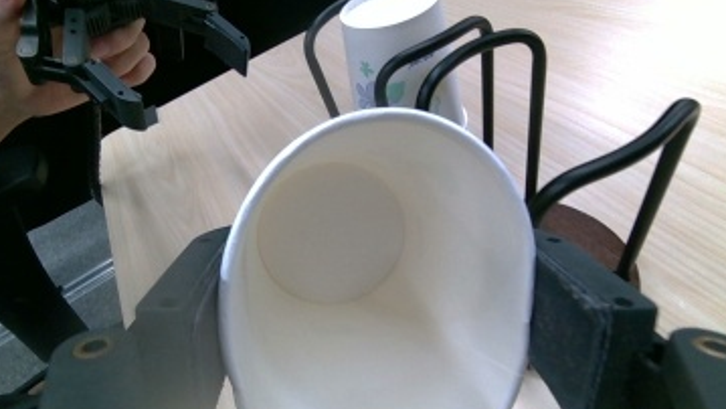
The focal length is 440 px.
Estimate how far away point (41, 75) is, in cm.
23.8
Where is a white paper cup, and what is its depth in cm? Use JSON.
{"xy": [377, 284], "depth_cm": 14.4}
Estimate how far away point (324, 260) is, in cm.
13.9
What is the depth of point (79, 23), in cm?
25.1
